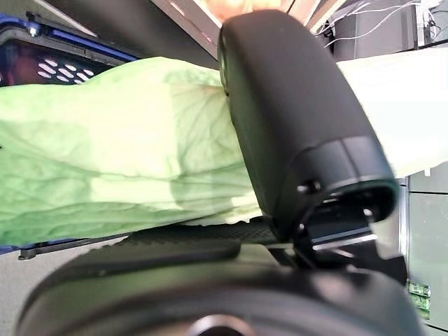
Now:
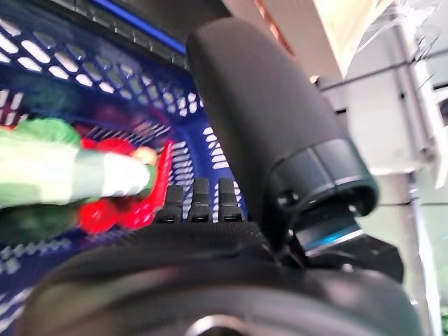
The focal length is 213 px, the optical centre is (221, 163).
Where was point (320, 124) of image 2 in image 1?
on the gripper
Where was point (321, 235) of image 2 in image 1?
on the gripper
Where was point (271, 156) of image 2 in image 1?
on the gripper
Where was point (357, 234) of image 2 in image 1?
on the gripper
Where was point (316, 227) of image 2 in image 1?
on the gripper
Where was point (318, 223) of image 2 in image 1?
on the gripper
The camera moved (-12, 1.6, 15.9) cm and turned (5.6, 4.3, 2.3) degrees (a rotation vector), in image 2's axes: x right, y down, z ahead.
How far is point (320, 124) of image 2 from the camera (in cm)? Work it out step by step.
Same point in image 1: it moves with the camera, so can't triangulate
Depth by eye ≈ 5.5 cm
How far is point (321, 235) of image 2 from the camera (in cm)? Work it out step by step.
Same point in image 1: it moves with the camera, so can't triangulate
Depth by eye ≈ 5.5 cm
